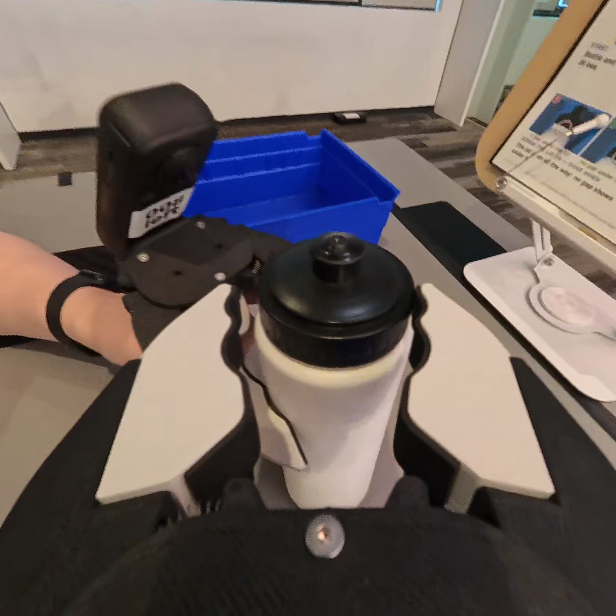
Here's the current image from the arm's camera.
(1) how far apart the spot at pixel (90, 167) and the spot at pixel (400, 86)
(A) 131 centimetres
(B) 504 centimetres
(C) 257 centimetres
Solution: C
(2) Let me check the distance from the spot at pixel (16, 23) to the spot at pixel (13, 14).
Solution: 4 centimetres
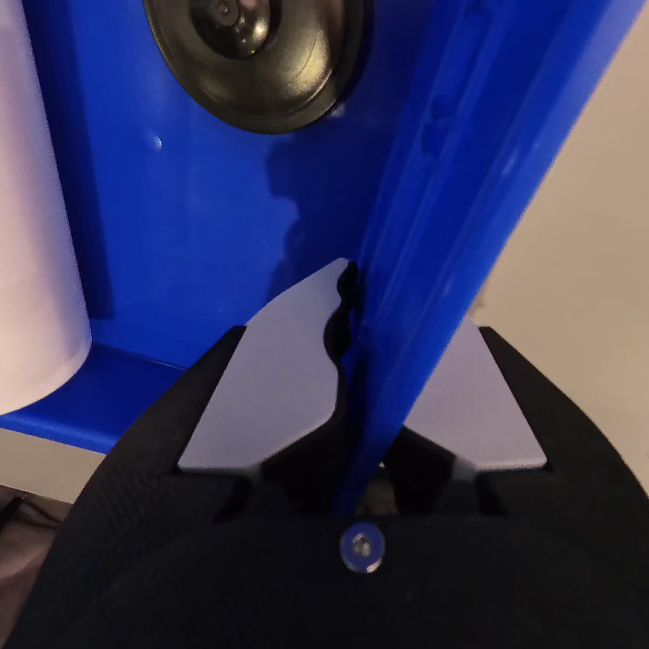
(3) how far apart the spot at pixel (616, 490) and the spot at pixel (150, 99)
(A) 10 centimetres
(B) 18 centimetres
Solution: B
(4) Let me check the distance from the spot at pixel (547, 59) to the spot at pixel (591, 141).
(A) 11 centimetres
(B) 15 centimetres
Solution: A
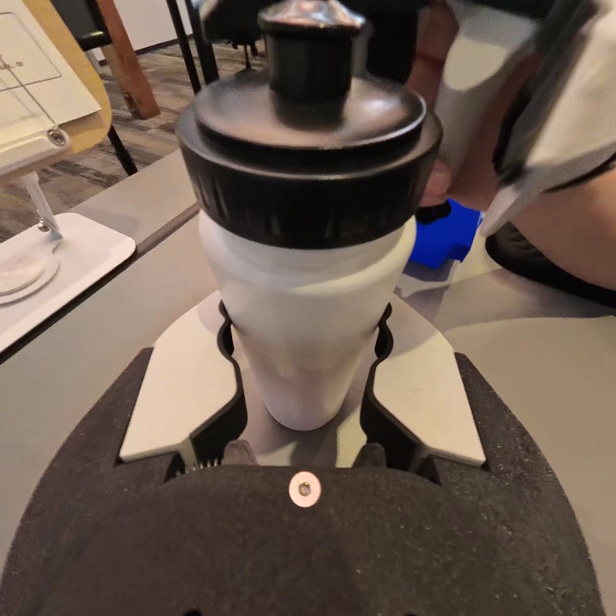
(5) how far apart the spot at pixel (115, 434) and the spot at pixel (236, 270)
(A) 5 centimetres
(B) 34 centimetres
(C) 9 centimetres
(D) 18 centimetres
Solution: A
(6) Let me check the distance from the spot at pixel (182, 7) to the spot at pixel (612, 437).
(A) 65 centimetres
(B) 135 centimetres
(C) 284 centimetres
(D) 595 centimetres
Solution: D
